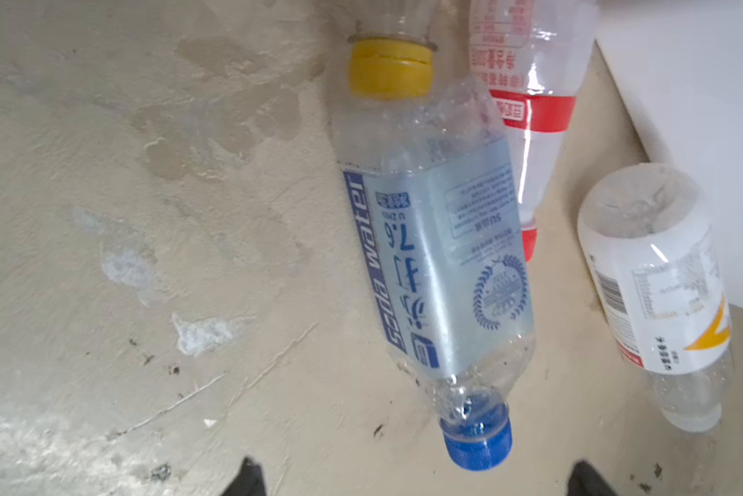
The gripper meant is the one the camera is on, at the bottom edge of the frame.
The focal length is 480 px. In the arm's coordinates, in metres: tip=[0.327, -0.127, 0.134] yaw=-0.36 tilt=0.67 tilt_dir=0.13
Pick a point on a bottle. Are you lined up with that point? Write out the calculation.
Bottle: pixel (644, 227)
Going straight down, the gripper lands at: (252, 307)
Error right in the picture ≈ 0.181 m
Error up in the picture ≈ 0.018 m
Picture right, in the arm's axes = (cos(yaw), sin(yaw)) = (cos(-0.36), sin(-0.36)) = (0.936, -0.352)
Picture up, in the arm's axes = (-sin(yaw), cos(yaw)) = (0.352, 0.936)
Move = error right × picture right + error up × picture up = 0.181 × (0.936, -0.352) + 0.018 × (0.352, 0.936) = (0.176, -0.047) m
Target = tip + move = (0.327, -0.127) + (0.176, -0.047) = (0.503, -0.174) m
Length of the move = √(0.176² + (-0.047)²) = 0.182 m
Lined up (within 0.02 m)? 0.182 ≥ 0.02, so no
